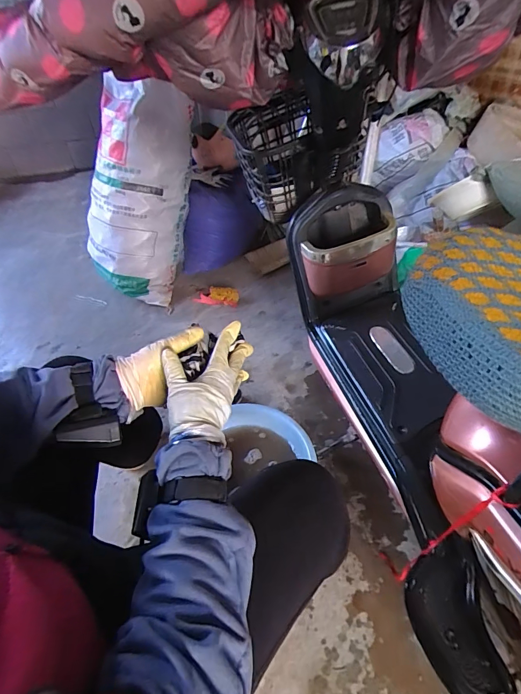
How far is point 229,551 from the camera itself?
36.1cm

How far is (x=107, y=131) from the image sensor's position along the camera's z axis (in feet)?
4.121

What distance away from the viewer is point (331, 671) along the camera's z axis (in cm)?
69.2

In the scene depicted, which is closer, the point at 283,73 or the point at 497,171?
the point at 283,73

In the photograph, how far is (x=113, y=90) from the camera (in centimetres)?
121.3

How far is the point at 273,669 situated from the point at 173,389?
0.617m

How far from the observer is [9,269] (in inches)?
68.79

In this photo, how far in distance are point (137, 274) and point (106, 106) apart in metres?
0.573

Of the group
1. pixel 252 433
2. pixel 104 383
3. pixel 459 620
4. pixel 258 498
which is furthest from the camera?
pixel 252 433

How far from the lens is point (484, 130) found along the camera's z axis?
130.1 cm

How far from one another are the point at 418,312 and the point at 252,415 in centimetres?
61.1

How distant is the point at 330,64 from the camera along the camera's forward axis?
2.112ft

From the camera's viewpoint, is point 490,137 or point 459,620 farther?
point 490,137

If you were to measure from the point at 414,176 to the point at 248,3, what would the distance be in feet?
3.697

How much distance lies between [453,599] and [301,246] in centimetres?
71.3

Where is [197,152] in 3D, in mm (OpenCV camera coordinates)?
(-261, -804, 1551)

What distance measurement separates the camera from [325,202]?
0.850 meters

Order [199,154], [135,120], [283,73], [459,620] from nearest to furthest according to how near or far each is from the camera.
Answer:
[459,620], [283,73], [135,120], [199,154]

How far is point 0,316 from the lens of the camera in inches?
60.10

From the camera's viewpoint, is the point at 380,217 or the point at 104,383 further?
the point at 380,217

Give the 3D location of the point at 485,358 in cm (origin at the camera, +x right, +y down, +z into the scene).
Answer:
(22.9, 1.2, 38.3)

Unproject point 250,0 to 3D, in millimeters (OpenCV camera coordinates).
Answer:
(-14, -483, 523)
